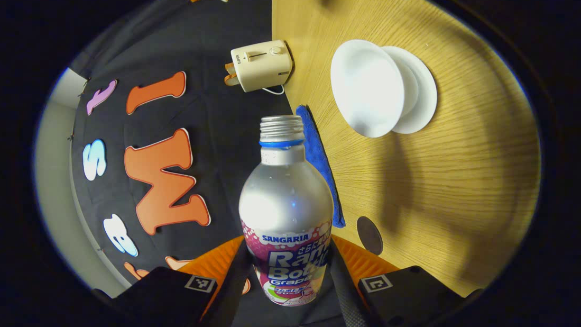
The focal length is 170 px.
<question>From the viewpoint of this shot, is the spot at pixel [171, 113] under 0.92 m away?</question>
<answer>yes</answer>
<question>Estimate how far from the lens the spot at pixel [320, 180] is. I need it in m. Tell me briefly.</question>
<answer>Looks like 0.102 m.</answer>
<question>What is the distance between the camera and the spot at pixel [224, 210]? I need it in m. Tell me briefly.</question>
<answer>The camera is 0.485 m from the spot at pixel [224, 210].</answer>
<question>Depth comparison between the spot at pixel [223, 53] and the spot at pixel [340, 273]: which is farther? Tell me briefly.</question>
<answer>Probably the spot at pixel [223, 53].</answer>
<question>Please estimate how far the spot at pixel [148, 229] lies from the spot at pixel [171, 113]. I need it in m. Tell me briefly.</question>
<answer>It's about 0.520 m.</answer>
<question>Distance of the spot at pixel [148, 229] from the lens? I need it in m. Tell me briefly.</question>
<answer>I'd say 0.413 m.</answer>
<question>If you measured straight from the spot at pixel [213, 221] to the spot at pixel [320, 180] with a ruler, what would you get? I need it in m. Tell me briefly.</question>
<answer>Looks like 0.494 m.</answer>
